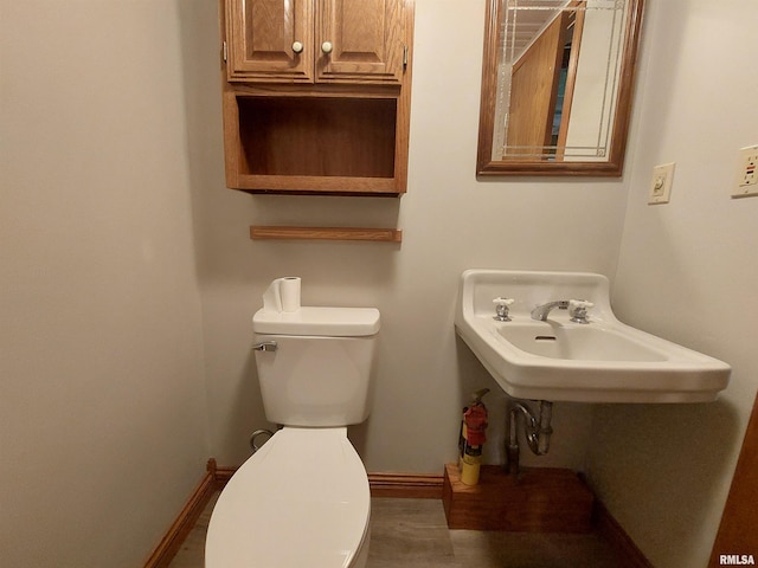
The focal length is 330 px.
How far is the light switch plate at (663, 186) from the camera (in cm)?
97.1
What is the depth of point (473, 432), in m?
1.175
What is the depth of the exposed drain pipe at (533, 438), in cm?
112.1
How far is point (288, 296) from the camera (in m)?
1.076
